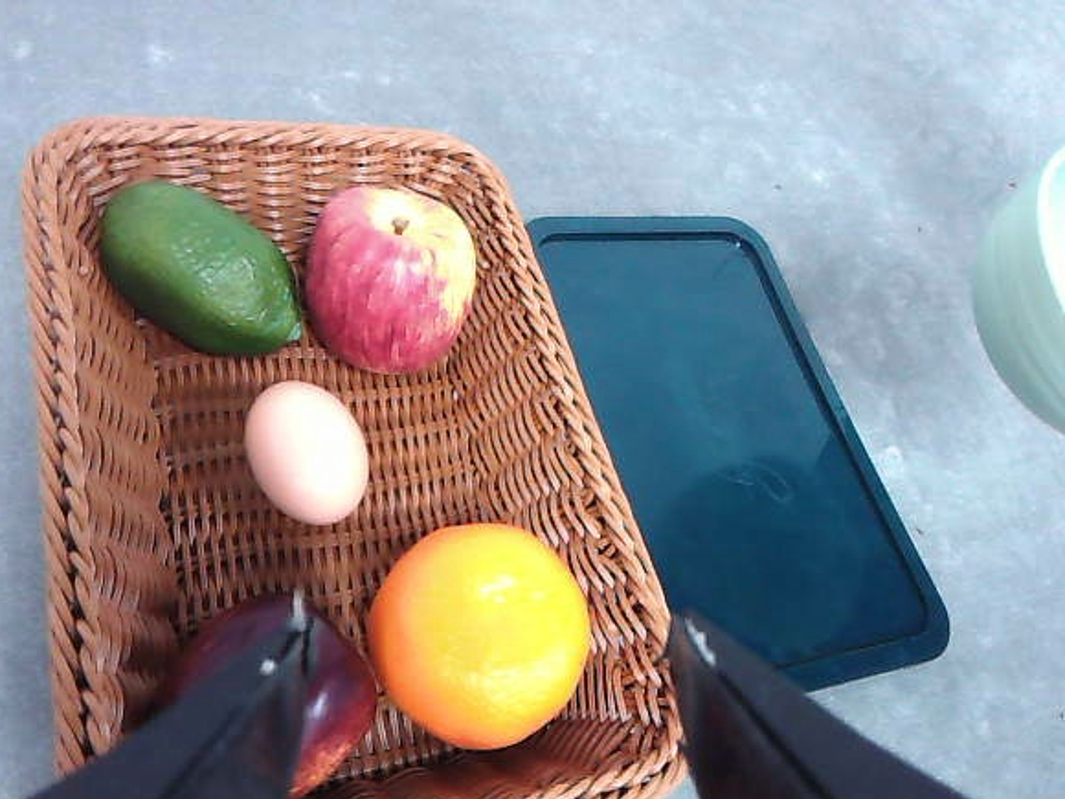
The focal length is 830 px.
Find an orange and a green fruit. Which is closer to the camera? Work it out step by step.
Orange: at (480, 632), depth ≈ 27.2 cm
Green fruit: at (190, 261), depth ≈ 31.9 cm
Depths: 27.2 < 31.9
Closer to the camera: orange
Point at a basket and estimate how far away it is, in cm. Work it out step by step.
Position in the image: (166, 537)
Opposite edges: (44, 510), (616, 476)
Span in pixels = sqrt((616 - 44)^2 + (510 - 476)^2) = 573 px
Physical span ≈ 19.8 cm
Depth = focal length * physical span / span in pixels = 830 * 19.8 / 573 = 28.7 cm
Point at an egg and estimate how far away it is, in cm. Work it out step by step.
Position in the image: (303, 439)
Opposite edges: (265, 389), (348, 515)
Span in pixels = sqrt((348 - 265)^2 + (515 - 389)^2) = 151 px
Physical span ≈ 5.9 cm
Depth = focal length * physical span / span in pixels = 830 * 5.9 / 151 = 32.4 cm
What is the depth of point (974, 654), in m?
0.415
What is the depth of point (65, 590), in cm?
24.9
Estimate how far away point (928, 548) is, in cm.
43.9
